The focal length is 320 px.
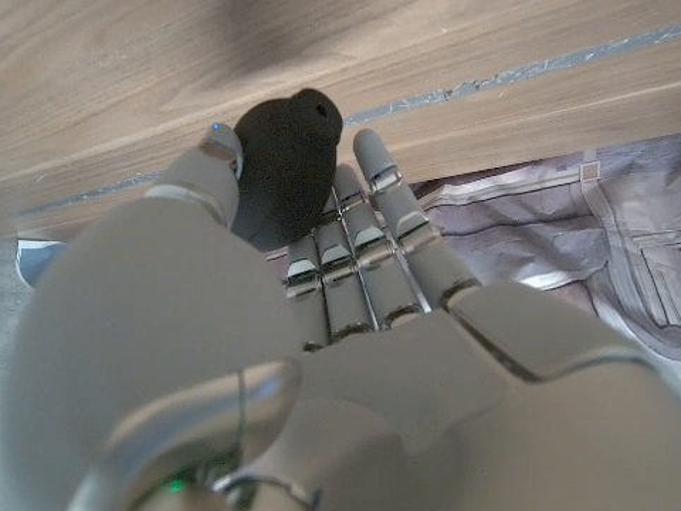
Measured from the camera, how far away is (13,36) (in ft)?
0.571

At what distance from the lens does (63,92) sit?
224mm

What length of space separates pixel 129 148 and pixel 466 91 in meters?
0.325

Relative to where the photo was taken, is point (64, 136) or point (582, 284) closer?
point (64, 136)

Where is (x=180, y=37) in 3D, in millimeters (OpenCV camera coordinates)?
(-94, -118, 187)

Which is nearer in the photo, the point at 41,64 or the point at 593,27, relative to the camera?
the point at 41,64

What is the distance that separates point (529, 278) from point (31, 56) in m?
0.570

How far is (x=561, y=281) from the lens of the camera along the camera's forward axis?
0.467 m

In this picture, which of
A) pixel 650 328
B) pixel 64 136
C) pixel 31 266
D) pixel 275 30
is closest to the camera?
pixel 275 30

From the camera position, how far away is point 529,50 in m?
0.234

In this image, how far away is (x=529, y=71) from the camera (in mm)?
261

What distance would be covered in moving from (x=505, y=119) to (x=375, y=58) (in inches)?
7.42

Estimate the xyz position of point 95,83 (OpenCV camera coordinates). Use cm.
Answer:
(-17.0, -10.9, 21.7)

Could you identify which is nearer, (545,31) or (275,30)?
(275,30)

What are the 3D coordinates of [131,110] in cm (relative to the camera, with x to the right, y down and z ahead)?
(-16.9, -10.8, 25.4)

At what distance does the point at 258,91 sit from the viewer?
248 millimetres

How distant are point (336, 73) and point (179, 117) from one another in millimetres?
140

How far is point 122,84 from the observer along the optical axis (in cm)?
22.2

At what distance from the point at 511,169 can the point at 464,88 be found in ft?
0.953

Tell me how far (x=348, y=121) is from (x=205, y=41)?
0.478 ft

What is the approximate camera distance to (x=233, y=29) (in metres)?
0.186

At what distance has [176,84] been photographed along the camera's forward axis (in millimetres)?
228

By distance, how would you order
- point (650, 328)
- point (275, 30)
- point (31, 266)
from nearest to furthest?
1. point (275, 30)
2. point (650, 328)
3. point (31, 266)
